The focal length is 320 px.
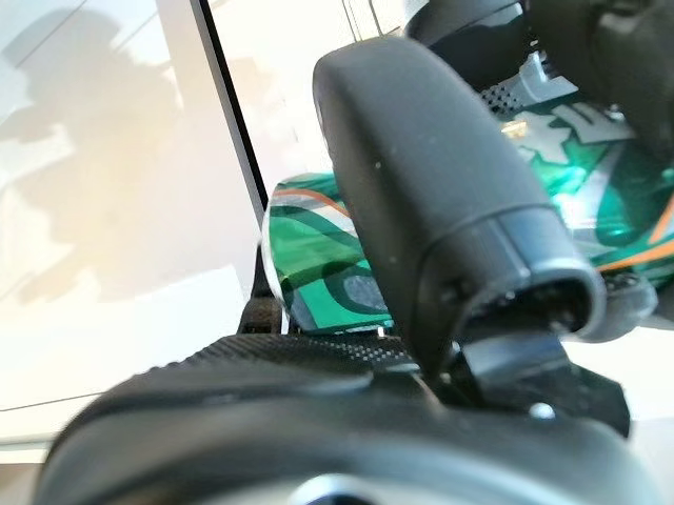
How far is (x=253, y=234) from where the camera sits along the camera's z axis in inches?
10.38

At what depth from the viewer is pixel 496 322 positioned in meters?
0.057

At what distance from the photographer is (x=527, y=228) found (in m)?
0.049

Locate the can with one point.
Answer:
[316,263]
